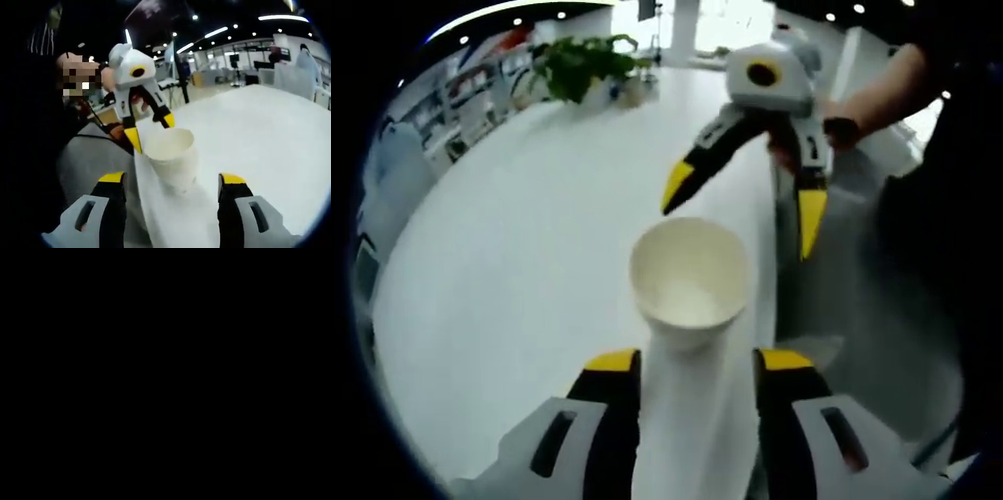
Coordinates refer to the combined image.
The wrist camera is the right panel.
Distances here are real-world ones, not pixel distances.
d(the spot at (674, 135), the spot at (738, 413)): 20.5 in.
closer: the spot at (792, 364) or the spot at (716, 338): The spot at (792, 364).
the white table near (523, 260) depth estimate: 9.3 in.
the spot at (512, 341) depth: 6.9 in.
deeper object, the spot at (738, 413) vs the spot at (510, 214): The spot at (510, 214).
the spot at (674, 135) camera depth: 17.8 in.
camera depth of the spot at (657, 391): 6.8 in.
range the spot at (657, 391) to the white table near (523, 260): 9.3 in.
